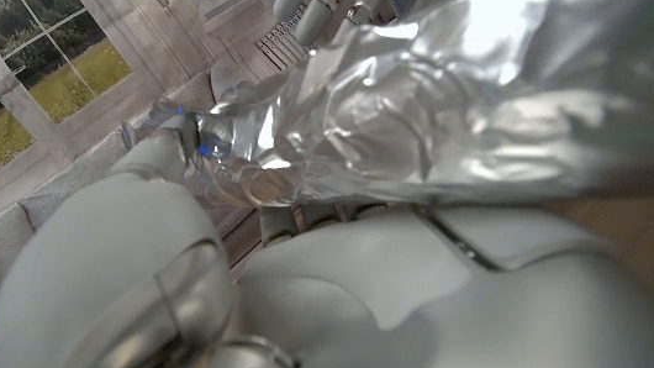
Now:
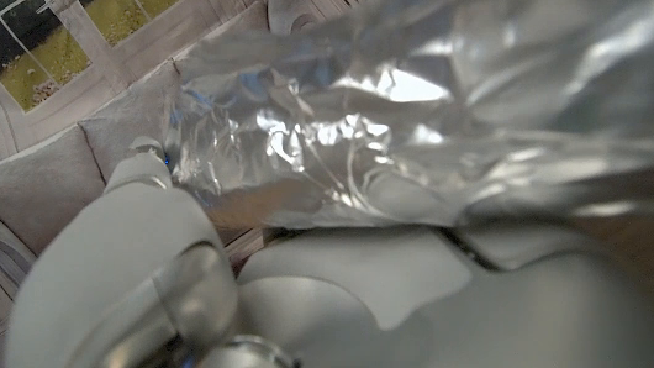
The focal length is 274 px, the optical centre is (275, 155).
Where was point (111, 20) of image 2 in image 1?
[56, 99]
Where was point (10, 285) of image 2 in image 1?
out of view
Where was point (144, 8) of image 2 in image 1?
[90, 85]
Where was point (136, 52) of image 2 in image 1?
[82, 126]
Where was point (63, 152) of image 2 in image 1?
[0, 235]
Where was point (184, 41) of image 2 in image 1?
[132, 112]
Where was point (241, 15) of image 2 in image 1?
[185, 85]
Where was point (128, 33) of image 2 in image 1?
[75, 110]
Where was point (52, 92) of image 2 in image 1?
out of view
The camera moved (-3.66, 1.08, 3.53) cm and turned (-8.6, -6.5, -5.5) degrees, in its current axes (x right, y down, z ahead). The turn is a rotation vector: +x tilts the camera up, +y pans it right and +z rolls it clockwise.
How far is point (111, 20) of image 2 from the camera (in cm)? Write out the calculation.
Same point in image 1: (56, 99)
Lens distortion: small, but non-square pixels can throw off triangulation
Depth ≈ 45.5 cm
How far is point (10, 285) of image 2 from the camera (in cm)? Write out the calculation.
Same point in image 1: out of view, so can't triangulate
Depth ≈ 45.0 cm
